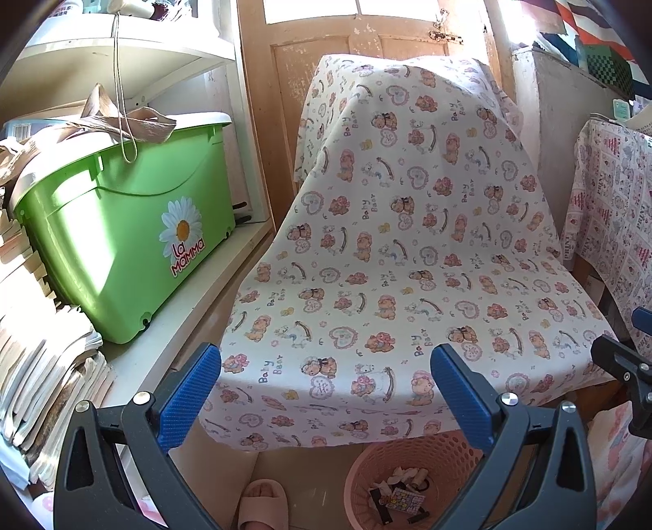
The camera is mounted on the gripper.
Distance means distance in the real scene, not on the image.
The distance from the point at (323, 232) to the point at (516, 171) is 34 cm.
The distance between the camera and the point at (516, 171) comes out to 29 cm.
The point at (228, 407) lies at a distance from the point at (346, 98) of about 48 cm.
